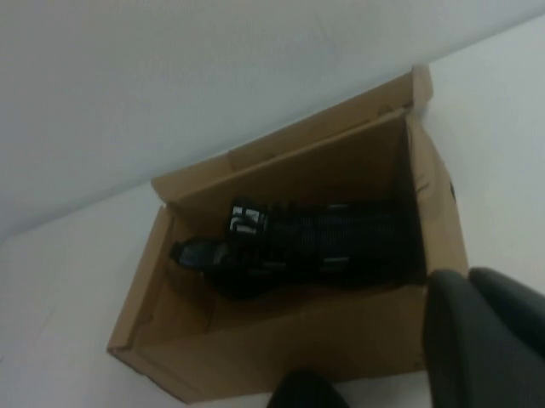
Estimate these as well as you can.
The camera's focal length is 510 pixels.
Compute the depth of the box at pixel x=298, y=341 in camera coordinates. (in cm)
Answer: 43.5 centimeters
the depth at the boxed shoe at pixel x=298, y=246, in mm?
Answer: 529 millimeters
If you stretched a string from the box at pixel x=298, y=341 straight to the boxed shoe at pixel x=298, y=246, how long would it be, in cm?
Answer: 12.0 centimeters
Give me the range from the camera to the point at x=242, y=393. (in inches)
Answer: 20.9 inches
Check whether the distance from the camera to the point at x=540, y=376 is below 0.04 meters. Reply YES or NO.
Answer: NO
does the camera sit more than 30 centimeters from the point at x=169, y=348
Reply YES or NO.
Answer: YES
